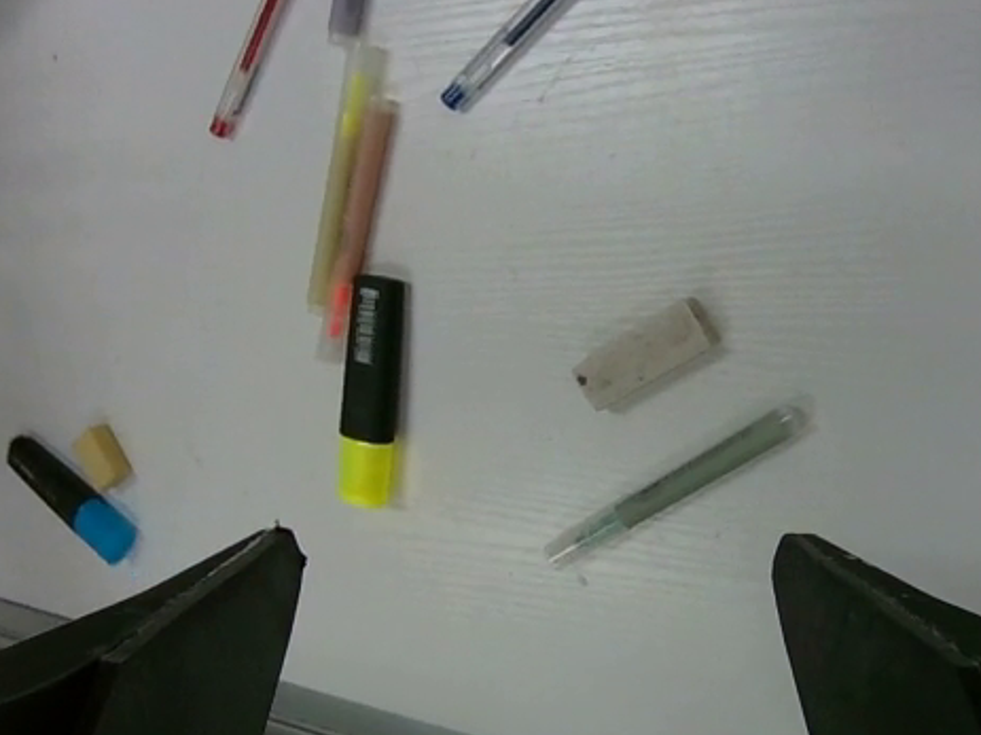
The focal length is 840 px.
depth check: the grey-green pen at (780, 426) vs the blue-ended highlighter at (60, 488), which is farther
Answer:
blue-ended highlighter
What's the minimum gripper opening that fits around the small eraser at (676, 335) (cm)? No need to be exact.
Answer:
2
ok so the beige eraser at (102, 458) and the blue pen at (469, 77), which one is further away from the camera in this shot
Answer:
beige eraser
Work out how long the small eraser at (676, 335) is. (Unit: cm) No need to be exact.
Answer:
5
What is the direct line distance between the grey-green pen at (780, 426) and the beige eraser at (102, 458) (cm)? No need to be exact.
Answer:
37
